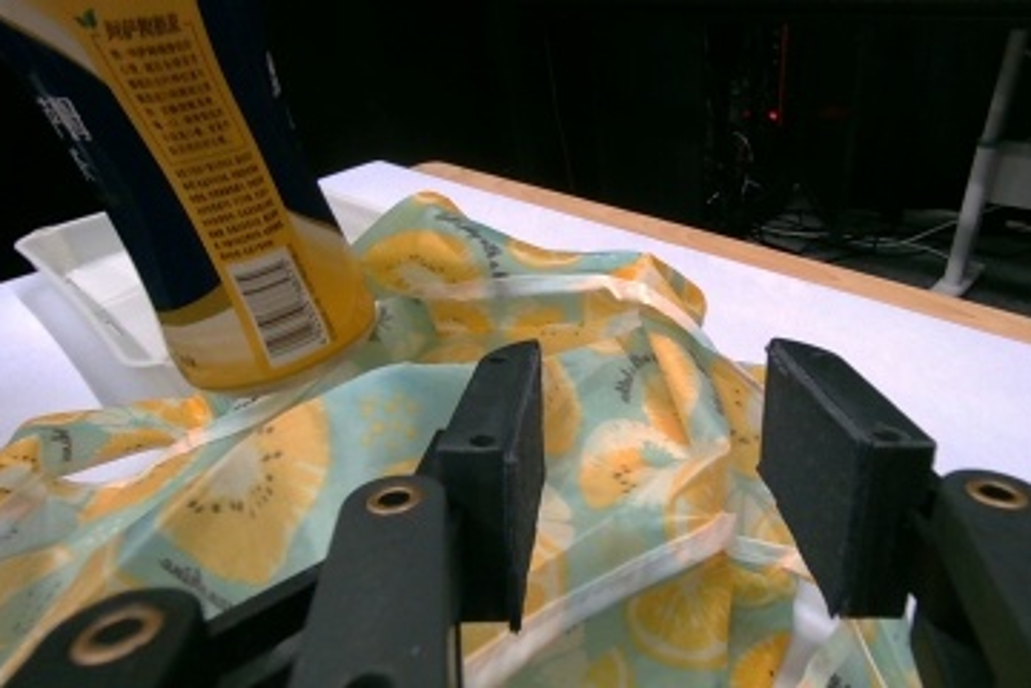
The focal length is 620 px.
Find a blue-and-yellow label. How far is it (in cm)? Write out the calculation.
Position in the image: (210, 173)
Opposite edges: (108, 212), (284, 110)
Span in the image = √((284 - 108)² + (212 - 110)²) = 203 px
Actual span ≈ 4.9 cm
Depth = focal length × actual span / span in the image = 620 × 4.9 / 203 = 15.0 cm
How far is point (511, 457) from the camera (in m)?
0.072
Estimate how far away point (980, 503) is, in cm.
6.4
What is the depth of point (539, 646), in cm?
14.3
